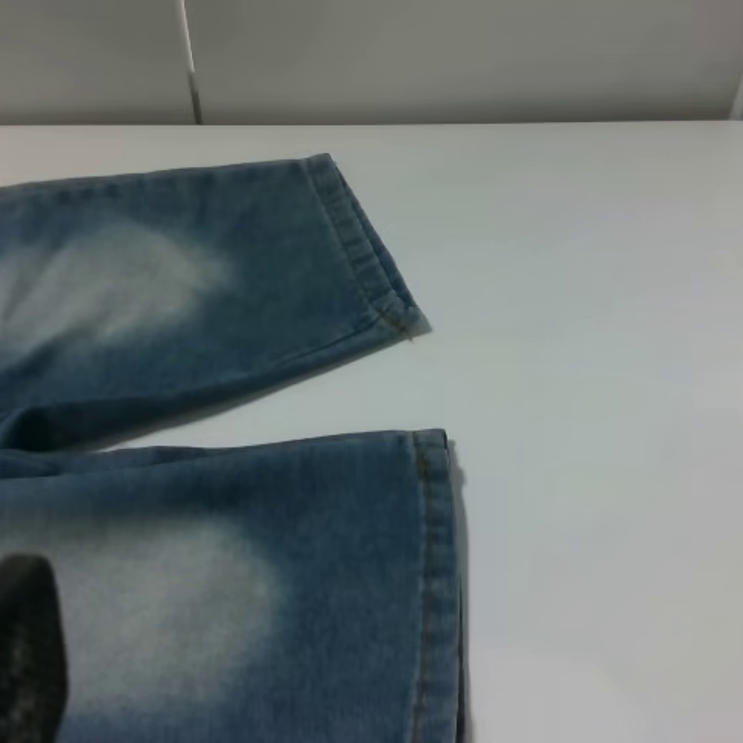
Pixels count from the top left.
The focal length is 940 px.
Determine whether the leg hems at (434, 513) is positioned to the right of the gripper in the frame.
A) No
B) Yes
B
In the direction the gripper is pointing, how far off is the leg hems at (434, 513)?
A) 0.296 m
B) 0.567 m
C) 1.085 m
A
